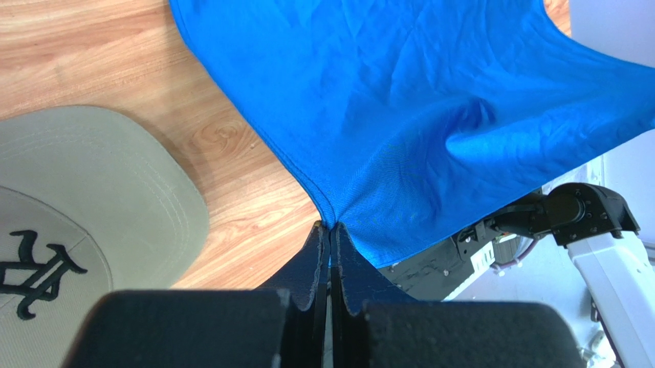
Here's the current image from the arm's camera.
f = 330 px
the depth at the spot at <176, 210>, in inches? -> 11.0 in.
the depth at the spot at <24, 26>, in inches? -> 8.7 in.
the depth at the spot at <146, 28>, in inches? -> 9.9 in.
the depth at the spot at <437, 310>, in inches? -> 1.3 in.
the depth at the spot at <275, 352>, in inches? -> 1.2 in.
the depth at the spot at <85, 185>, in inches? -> 9.0 in.
